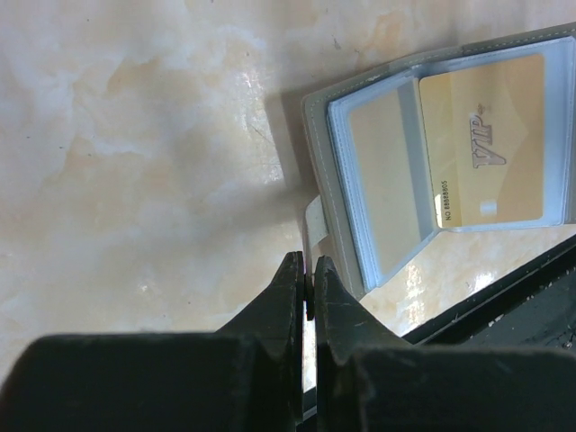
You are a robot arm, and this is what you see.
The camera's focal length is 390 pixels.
1. Estimate how far from the lens the surface at <32, 317> is. Measure in centimeters. Answer in a sentence.
In camera coordinates, the surface at <32, 317> has a depth of 14.7cm.
2. Would you say the surface at <259, 121> is behind the surface at <442, 225>, depth-wise, from the camera's view?
No
3. checking depth order, the surface at <532, 24> or the surface at <280, 96> nearer the camera? Answer in a sentence.
Of the two, the surface at <532, 24> and the surface at <280, 96>, the one nearest the camera is the surface at <280, 96>.
4. What's the z-distance of the surface at <409, 92> from the camera? Measure in centimeters. Answer in a sentence.
The surface at <409, 92> is at a depth of 17.7cm.
5. How far back from the lens is the surface at <63, 41>? Measure in centimeters. Answer in a sentence.
The estimated depth of the surface at <63, 41> from the camera is 12.8cm.
6. For the log: distance between the surface at <409, 92> and the surface at <259, 121>? Measure in centimeters. Answer in a sentence.
A straight line from the surface at <409, 92> to the surface at <259, 121> would be 7.2cm long.
